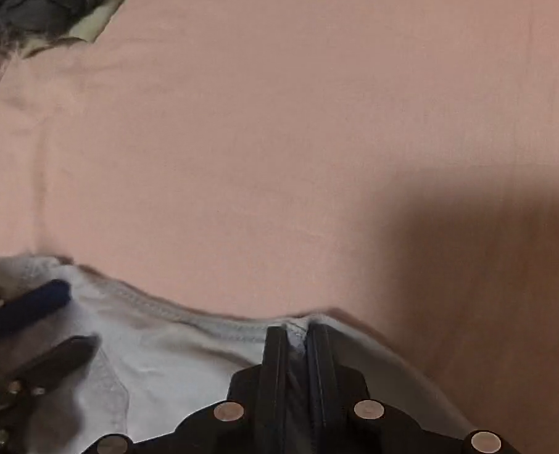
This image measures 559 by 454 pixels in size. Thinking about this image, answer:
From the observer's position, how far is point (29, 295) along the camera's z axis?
18.7 cm

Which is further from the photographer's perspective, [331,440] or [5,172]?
[5,172]

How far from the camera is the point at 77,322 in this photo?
187mm

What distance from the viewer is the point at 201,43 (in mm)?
229

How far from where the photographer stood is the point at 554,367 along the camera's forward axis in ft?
0.334

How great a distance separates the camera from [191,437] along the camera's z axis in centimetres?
7.3

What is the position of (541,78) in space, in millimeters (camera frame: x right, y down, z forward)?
(113, -66, 128)

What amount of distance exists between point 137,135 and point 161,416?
17.0 centimetres

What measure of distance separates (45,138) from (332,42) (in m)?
0.264

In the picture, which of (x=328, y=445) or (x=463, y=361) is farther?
(x=463, y=361)

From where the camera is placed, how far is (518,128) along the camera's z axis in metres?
0.130

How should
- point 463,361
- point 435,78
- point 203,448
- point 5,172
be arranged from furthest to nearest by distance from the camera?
point 5,172, point 435,78, point 463,361, point 203,448

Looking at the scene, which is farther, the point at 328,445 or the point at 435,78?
the point at 435,78

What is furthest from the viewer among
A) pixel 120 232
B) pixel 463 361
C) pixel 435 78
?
pixel 120 232

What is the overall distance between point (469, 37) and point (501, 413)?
0.531ft

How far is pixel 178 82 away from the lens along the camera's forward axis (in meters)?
0.229

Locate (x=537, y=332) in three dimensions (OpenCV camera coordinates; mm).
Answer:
(91, 37, 109)

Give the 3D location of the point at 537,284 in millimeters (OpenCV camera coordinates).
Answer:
(93, 20, 113)

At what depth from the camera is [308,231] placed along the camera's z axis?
0.531ft

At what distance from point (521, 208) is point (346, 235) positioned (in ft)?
0.235

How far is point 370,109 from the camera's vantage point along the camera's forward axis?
0.163 m

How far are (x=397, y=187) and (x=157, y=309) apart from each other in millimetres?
123
